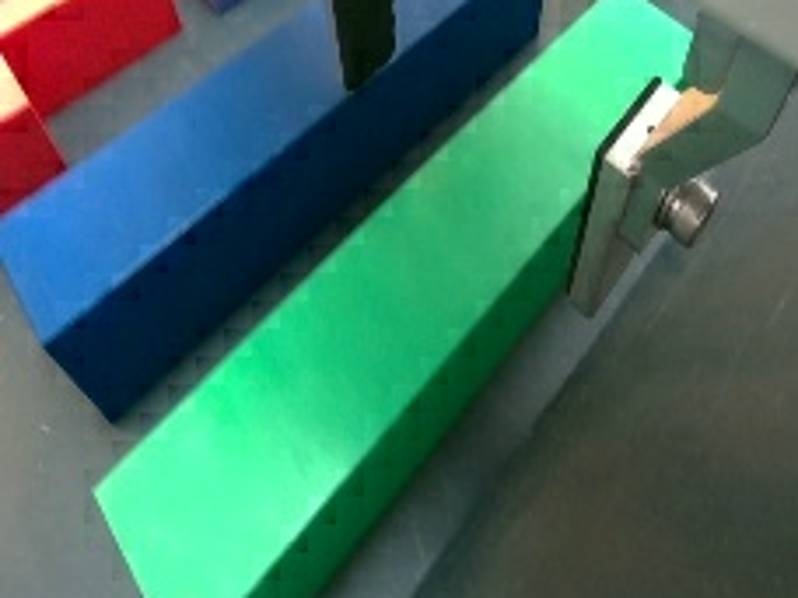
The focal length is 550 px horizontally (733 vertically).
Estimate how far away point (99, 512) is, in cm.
15.0
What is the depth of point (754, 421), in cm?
10.9
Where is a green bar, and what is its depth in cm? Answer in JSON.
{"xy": [365, 403], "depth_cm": 12.6}
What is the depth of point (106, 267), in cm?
14.1
